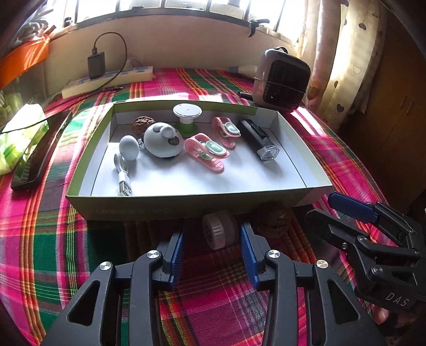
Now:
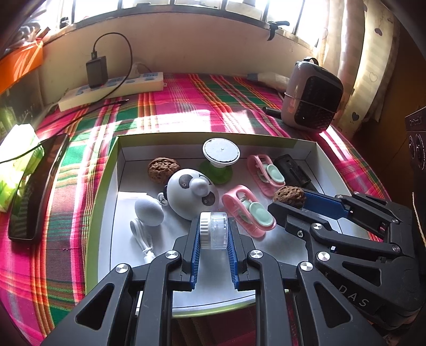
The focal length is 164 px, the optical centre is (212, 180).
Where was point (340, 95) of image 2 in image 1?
[307, 77]
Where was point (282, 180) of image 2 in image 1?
[237, 132]
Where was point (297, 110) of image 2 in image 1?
[264, 90]
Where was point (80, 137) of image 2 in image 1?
[81, 114]
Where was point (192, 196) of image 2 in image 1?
[162, 138]
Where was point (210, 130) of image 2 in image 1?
hidden
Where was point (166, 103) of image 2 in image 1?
[153, 89]
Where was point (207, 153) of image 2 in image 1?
[176, 112]
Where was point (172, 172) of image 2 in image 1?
[149, 124]
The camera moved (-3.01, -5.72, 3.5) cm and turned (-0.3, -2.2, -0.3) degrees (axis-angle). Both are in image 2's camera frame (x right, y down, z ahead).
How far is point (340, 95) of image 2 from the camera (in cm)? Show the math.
Match in image 1: (307, 77)
Lens distortion: too large to triangulate
Estimated depth ≈ 20.3 cm
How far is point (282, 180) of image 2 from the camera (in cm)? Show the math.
Match in image 1: (237, 132)
Lens distortion: too large to triangulate
Estimated depth ≈ 14.8 cm
